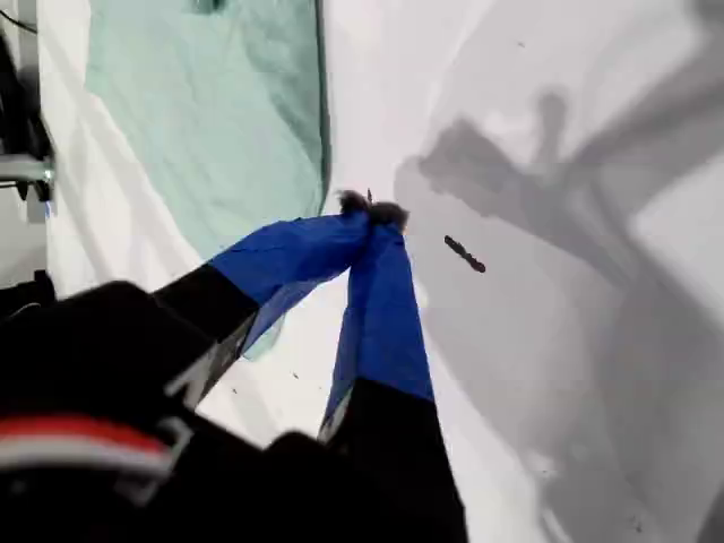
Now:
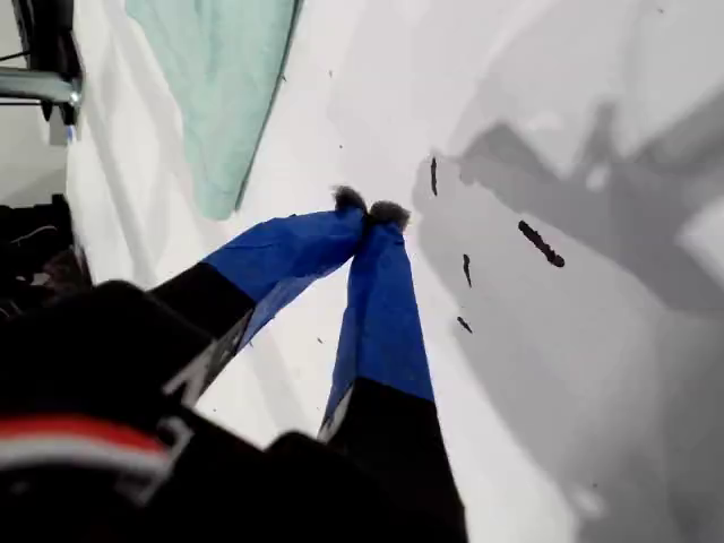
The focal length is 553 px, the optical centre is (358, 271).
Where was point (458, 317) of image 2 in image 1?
hidden
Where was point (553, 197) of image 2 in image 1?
[468, 211]
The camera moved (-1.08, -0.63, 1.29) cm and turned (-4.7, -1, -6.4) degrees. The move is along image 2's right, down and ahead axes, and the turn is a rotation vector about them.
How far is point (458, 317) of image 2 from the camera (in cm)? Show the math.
Same point in image 1: hidden, so can't triangulate
Depth by eye ≈ 15.0 cm
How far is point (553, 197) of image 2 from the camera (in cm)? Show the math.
Same point in image 1: (468, 211)
Lens distortion: small
Without the rotation = (468, 211) rotated by (4.7, 1, 6.4) degrees = (488, 178)
Parallax in x = 488 - 553 = -65 px
Pixels from centre = 488 - 358 = 130 px
Depth = (focal length × move right - pixels from centre × move ahead) / parallax = (553 × (-1.08) - 130 × 1.29) / (-65) = (-597.24 - 167.7) / (-65) = -764.94 / (-65) = 11.8 cm
